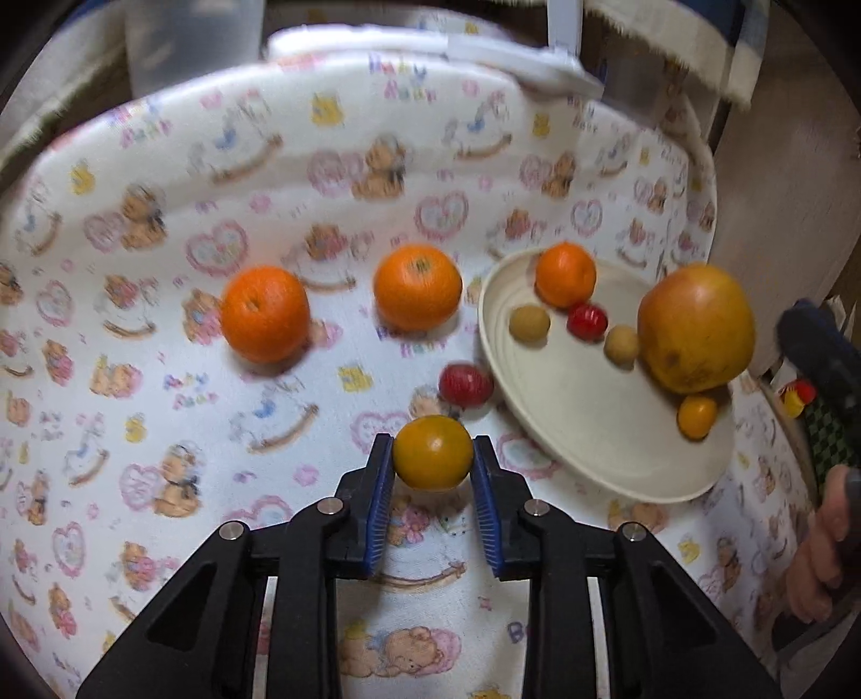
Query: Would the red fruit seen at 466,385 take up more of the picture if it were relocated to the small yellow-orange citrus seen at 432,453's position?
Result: yes
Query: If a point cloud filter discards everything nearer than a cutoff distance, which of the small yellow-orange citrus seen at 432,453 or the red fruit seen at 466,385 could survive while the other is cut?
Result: the red fruit
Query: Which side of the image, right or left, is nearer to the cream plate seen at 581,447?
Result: right
